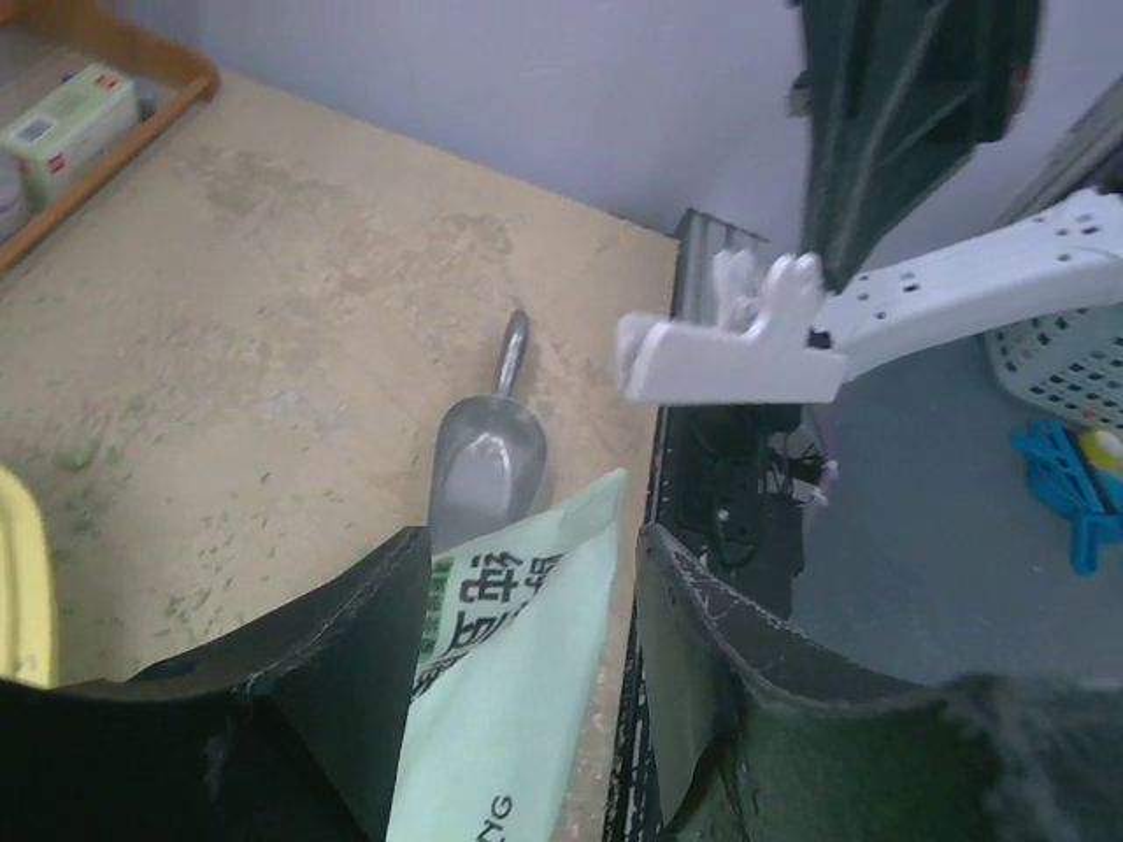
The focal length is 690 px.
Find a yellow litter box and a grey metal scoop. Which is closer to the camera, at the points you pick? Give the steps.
Yellow litter box: at (28, 641), depth ≈ 29.5 cm
Grey metal scoop: at (488, 460), depth ≈ 51.2 cm
Comparison: 29.5 < 51.2
Answer: yellow litter box
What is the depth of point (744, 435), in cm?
53.8
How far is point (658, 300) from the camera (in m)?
0.674
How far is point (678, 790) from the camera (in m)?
0.094
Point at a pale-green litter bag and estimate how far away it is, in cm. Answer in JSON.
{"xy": [516, 621], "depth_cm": 25.7}
